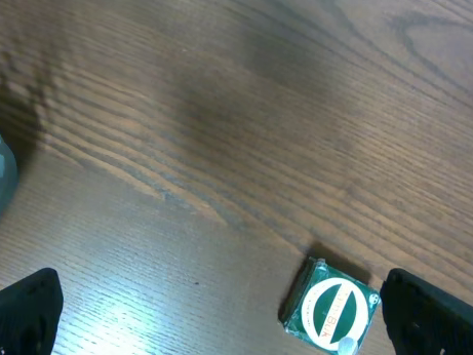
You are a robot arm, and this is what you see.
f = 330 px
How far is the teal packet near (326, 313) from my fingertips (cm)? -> 20.8
